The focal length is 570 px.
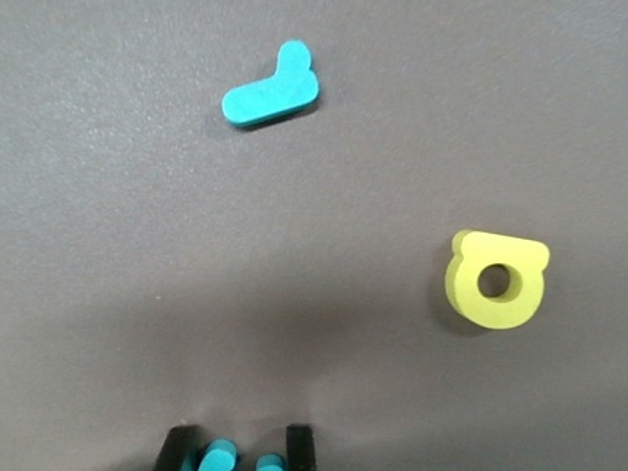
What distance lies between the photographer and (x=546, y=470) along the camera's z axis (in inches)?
6.42

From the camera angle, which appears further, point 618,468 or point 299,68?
point 618,468

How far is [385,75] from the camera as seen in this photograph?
0.506 feet

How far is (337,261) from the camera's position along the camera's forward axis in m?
0.155

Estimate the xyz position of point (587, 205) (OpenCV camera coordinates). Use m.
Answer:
(0.075, -0.008, 0.161)

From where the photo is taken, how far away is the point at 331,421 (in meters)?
0.156

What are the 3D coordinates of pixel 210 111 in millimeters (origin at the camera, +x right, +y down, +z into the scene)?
(-28, -33, 150)

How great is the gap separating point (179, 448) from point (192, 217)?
61mm

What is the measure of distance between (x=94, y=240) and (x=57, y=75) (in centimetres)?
4.5

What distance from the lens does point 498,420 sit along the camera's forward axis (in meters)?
0.161

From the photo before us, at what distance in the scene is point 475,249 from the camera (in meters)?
0.151

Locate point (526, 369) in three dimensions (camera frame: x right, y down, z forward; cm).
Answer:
(5.9, 3.7, 16.1)

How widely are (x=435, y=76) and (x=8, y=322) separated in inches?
5.23

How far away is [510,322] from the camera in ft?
0.501

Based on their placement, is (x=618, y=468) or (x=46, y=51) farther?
(x=618, y=468)

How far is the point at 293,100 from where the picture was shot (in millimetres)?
145

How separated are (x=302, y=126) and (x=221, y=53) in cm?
2.9

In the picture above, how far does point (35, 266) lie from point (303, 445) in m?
0.085

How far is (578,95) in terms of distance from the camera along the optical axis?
0.160 metres

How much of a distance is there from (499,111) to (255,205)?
0.233 feet
